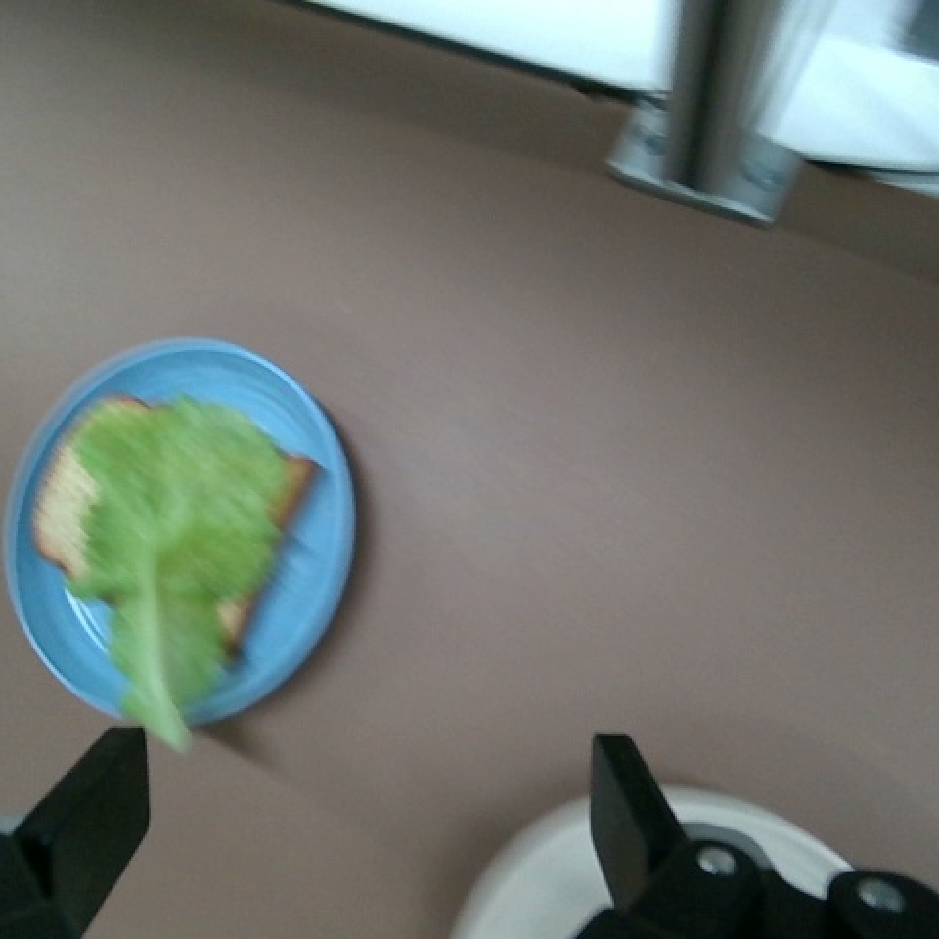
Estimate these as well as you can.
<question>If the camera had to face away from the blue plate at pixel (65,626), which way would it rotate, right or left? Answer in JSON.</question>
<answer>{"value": "right"}</answer>
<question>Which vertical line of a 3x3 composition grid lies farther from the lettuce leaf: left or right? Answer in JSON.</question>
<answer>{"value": "right"}</answer>
